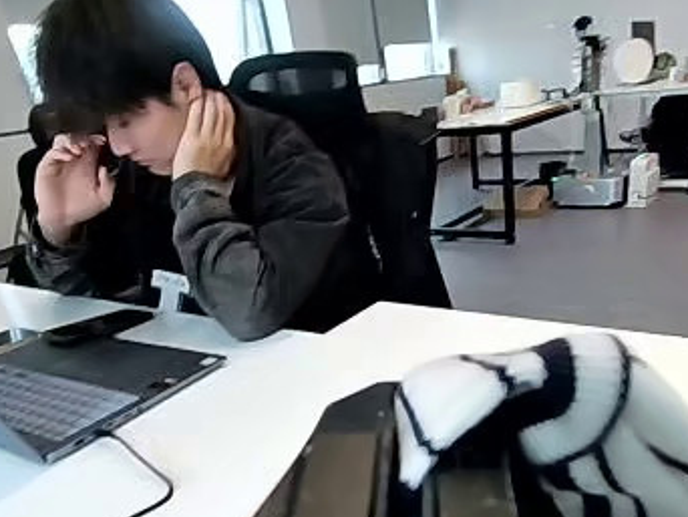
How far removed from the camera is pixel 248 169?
38.46 inches

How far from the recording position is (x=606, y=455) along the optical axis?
0.246 feet

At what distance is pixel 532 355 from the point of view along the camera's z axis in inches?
3.06

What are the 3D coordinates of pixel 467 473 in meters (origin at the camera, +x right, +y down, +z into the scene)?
(0.014, 0.025, 0.066)

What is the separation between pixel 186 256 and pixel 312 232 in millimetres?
176

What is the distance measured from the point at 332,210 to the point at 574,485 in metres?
0.887

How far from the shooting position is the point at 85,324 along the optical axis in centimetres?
101.9

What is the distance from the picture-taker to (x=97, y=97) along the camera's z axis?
88.4 cm

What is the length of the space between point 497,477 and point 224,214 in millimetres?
836

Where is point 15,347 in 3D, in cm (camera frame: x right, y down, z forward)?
(-47.9, 13.7, 96.6)

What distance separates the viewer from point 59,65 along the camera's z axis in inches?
34.63

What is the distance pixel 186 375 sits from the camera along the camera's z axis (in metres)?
0.771

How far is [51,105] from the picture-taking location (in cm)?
91.4

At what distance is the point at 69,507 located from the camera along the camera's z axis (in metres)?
0.546

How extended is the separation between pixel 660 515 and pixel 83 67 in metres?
0.917

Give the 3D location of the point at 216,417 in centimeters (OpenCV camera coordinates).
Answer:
(-13.9, 17.3, 66.9)

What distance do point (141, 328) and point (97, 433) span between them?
0.323 m
